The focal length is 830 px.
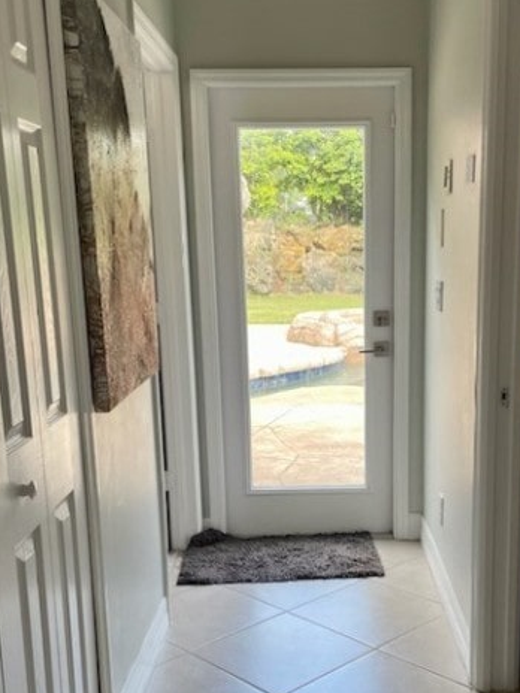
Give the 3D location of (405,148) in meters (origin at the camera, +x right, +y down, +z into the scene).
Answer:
(0.63, -0.85, 3.62)

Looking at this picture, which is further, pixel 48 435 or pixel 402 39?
pixel 402 39

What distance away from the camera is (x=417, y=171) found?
3.62 metres

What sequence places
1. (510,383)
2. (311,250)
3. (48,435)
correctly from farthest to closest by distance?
1. (311,250)
2. (510,383)
3. (48,435)

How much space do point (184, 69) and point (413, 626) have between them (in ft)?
8.06

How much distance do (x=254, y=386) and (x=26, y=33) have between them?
2238 millimetres

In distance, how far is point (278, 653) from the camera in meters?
2.82

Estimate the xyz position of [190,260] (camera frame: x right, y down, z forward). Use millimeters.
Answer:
(-305, -377, 3775)

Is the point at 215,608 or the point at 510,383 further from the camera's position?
the point at 215,608

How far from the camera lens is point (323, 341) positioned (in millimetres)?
3827

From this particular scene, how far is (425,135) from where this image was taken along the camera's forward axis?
3.59m

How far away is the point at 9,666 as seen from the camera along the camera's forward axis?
5.16 feet

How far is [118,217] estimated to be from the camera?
2.35 metres

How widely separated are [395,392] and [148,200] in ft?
5.02

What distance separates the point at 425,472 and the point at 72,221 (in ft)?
7.38

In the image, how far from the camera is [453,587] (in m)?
2.97

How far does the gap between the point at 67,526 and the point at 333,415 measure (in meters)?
2.05

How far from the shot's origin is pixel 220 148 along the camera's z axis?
3745 millimetres

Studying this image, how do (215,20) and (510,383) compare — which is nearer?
(510,383)

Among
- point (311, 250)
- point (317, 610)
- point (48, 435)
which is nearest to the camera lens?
point (48, 435)

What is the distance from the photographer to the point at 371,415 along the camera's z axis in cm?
385

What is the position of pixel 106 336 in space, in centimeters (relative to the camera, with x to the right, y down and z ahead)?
(-39, -2, 216)

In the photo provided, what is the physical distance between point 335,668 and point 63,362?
4.75 feet
